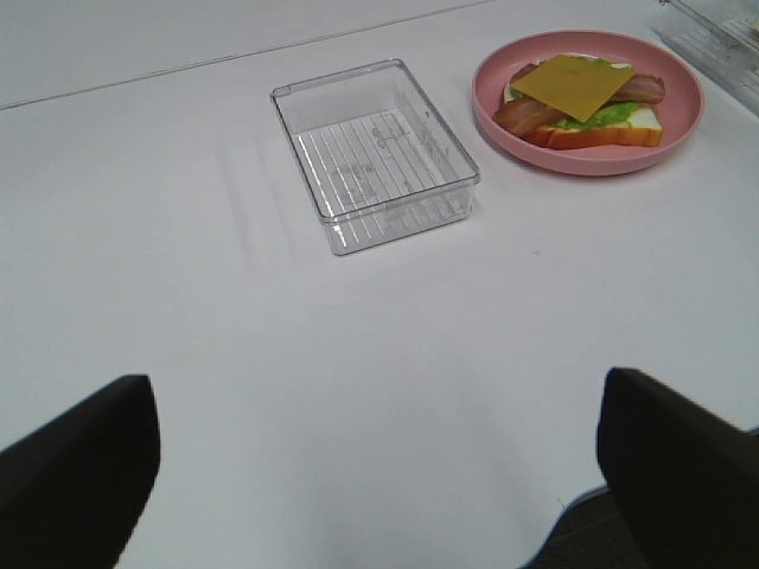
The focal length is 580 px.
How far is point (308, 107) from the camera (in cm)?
57.2
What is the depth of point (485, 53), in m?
0.661
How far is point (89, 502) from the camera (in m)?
0.094
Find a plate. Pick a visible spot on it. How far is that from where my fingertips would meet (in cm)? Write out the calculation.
Where the fingertips would meet: pixel (376, 412), depth: about 12.1 cm
Plate: pixel (681, 109), depth: about 54.8 cm
Forward = object depth - fingertip depth = 54.8 - 12.1 = 42.7 cm
Right of the fingertips: about 28.2 cm
Down from the fingertips: about -17.0 cm
Distance = sqrt(forward^2 + right^2 + down^2) = sqrt(42.7^2 + 28.2^2 + (-17.0)^2) = 53.9 cm
